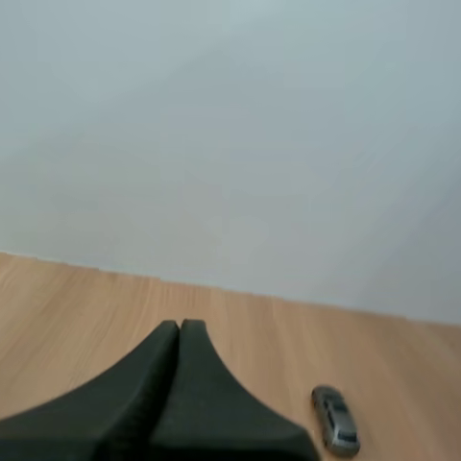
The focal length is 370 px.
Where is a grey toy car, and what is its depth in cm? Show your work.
Location: (340, 436)
Edge pixels: (321, 425), (351, 416)
Span in the image = sqrt((351 - 321)^2 + (425 - 416)^2) = 31 px
Physical span ≈ 2.6 cm
Distance = focal length * physical span / span in the image = 370 * 2.6 / 31 = 31.0 cm
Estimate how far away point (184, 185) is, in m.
0.458
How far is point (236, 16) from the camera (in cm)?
39.0
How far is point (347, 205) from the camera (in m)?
0.468
